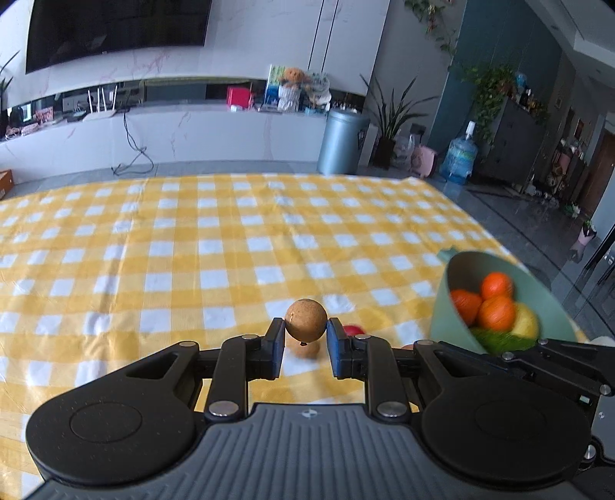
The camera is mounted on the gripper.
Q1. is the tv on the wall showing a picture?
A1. No, the screen is dark.

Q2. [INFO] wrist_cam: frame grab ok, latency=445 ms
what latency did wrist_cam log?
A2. The wrist_cam logged a latency of 445 ms.

Q3. Need the closer of the speckled tan longan at (x=306, y=320) and the spot at (x=110, y=106) to the camera.
A3. speckled tan longan at (x=306, y=320)

Q4. For this image, determine the depth of the yellow-and-white checked cloth at (x=200, y=246). Report lengths in cm. Roughly is fine. Just the number.
A4. 33

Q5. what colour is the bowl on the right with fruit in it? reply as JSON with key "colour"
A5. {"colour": "green"}

Q6. Depth ordering question: the spot at (x=368, y=174) in front of the spot at (x=210, y=321) relative to the camera? Yes or no?
A6. No

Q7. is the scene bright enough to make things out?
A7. Yes, the room is well lit and the table and gripper are easy to see.

